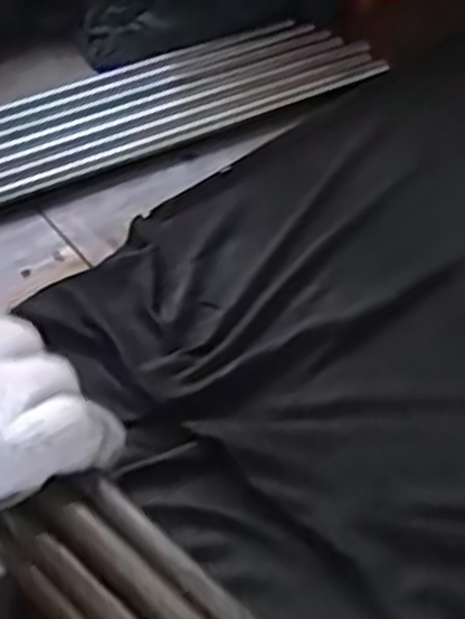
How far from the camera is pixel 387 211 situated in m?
0.556

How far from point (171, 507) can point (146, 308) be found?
12.5 centimetres

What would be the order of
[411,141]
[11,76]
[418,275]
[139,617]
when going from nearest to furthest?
[139,617] → [418,275] → [411,141] → [11,76]

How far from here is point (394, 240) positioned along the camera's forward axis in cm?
54.2

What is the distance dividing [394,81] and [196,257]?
0.214m

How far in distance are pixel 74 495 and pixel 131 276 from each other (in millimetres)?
230

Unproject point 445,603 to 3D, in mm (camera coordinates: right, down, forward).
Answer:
(96, 133, 409)

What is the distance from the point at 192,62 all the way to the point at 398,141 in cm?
16.8

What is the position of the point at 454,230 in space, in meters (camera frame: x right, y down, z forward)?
(0.137, -0.050, 0.543)

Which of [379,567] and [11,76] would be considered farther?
[11,76]

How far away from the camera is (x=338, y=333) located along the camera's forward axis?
0.504 m

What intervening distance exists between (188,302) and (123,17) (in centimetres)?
28.3

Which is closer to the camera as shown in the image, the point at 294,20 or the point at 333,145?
the point at 333,145

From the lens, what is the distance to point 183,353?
496mm

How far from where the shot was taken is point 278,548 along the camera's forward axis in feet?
1.404

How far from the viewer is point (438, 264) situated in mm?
532

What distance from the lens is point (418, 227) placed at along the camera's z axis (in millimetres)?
547

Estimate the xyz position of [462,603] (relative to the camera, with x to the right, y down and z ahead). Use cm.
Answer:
(10.4, 13.3, 40.9)

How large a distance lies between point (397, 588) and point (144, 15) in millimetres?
466

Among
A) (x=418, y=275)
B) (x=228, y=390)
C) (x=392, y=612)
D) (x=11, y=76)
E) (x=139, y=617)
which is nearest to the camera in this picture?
(x=139, y=617)

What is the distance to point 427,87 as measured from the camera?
625mm

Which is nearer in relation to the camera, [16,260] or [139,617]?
[139,617]

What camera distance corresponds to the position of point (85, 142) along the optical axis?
0.607 m
